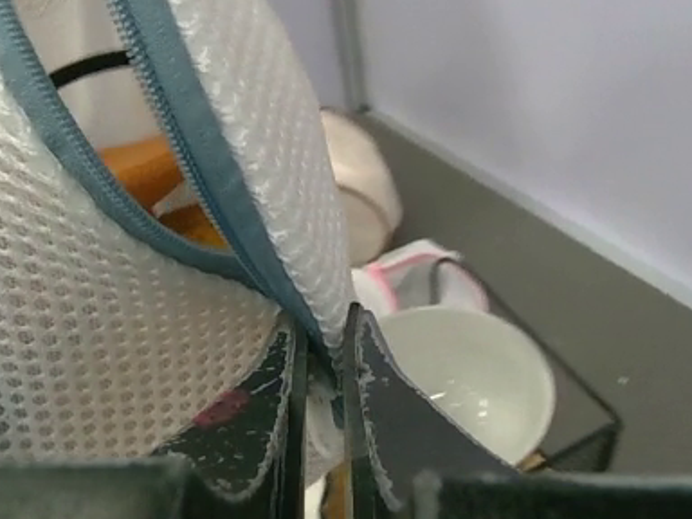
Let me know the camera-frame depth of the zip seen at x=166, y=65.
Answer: around 11.0 centimeters
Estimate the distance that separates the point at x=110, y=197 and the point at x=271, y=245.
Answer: around 3.4 centimeters
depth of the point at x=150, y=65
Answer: around 11.0 centimeters
